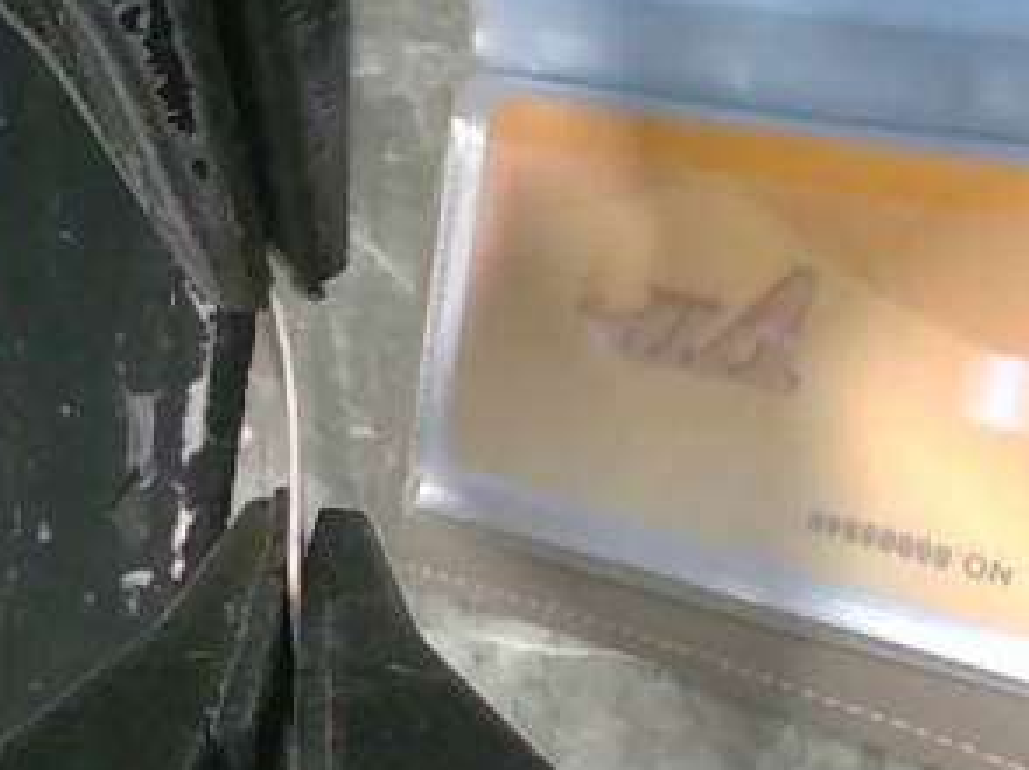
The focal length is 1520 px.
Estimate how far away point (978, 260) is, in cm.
17.8
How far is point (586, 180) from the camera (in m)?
0.207
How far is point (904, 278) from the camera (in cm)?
18.3
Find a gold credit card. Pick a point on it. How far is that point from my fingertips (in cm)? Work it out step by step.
Where the fingertips would meet: pixel (304, 544), depth ≈ 14.9 cm
Gold credit card: pixel (785, 344), depth ≈ 19.2 cm
Ahead = object depth − fingertip depth = 19.2 − 14.9 = 4.3 cm
Right of the fingertips ≈ 5.9 cm
Down from the fingertips ≈ -2.0 cm
Distance = √(ahead² + right² + down²) = √(4.3² + 5.9² + (-2.0)²) = 7.6 cm
